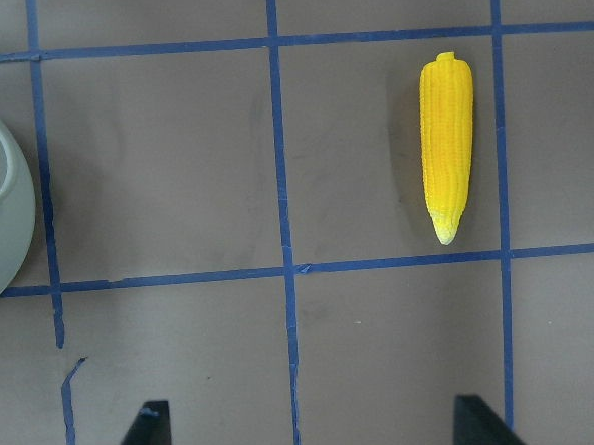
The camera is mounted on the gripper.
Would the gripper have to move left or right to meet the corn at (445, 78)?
right
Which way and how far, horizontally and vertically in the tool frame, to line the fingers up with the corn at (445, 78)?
Right 14.8 cm; up 18.1 cm
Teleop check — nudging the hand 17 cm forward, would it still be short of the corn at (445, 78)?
Yes
